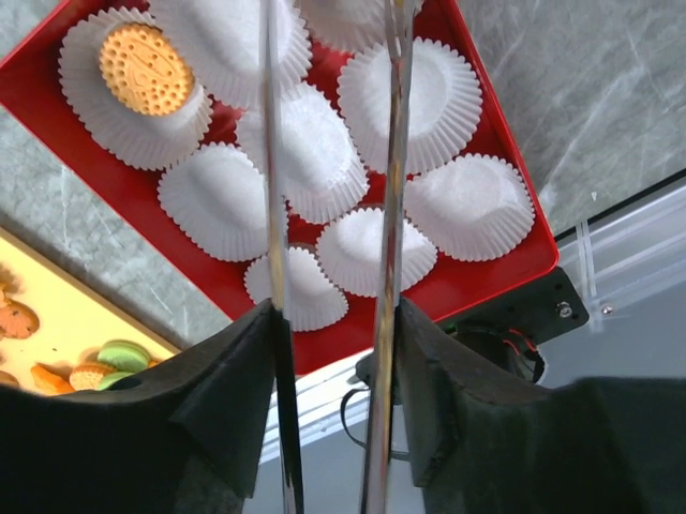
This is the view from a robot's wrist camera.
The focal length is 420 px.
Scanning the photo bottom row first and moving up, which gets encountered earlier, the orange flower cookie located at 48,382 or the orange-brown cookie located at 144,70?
The orange flower cookie
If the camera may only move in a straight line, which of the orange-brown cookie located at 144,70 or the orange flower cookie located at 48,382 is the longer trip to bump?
The orange flower cookie
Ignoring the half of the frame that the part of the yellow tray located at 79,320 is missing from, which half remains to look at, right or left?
Left
